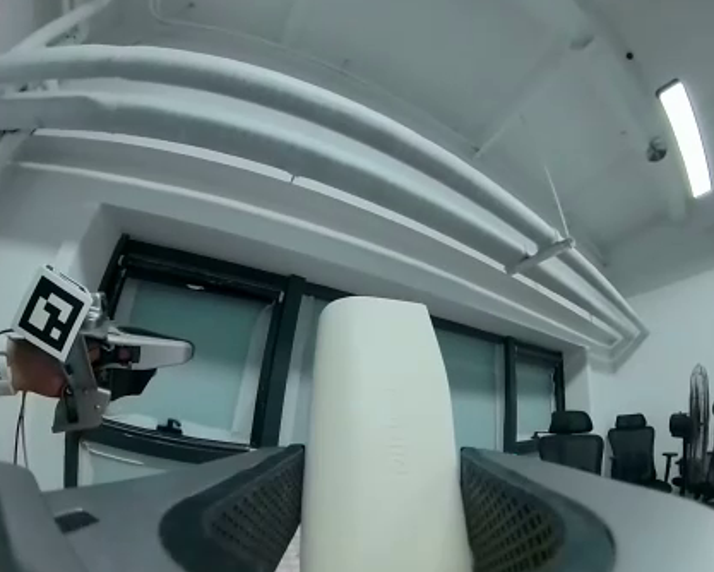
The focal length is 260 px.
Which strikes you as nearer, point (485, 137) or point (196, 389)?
point (196, 389)

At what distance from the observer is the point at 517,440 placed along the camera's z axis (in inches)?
60.06

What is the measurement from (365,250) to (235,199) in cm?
63.1

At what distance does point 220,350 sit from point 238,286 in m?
0.314

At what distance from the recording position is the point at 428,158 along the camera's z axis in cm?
83.8

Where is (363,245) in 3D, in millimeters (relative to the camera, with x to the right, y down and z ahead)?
(31, -195, 1255)

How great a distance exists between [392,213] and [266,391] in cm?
99.7

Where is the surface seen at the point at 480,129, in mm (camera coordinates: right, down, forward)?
(906, -1235, 1735)

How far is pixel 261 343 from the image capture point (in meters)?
1.224

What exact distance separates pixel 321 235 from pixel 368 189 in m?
0.314

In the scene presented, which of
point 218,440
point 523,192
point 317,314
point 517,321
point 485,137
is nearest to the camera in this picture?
point 218,440

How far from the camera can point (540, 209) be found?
2.105m

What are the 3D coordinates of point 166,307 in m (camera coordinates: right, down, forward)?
(-0.918, 0.079, 1.120)

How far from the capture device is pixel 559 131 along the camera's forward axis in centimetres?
160.3

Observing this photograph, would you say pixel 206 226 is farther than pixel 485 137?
No

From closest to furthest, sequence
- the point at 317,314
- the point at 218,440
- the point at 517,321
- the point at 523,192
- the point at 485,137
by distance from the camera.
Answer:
the point at 218,440
the point at 317,314
the point at 517,321
the point at 485,137
the point at 523,192

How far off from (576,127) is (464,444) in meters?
2.604

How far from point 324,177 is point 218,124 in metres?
0.422

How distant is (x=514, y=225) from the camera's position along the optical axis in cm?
103.1

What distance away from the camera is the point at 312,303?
4.535 feet

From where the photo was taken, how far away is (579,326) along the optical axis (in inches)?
74.71

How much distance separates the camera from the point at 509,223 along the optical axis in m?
1.025

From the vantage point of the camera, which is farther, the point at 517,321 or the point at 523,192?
the point at 523,192
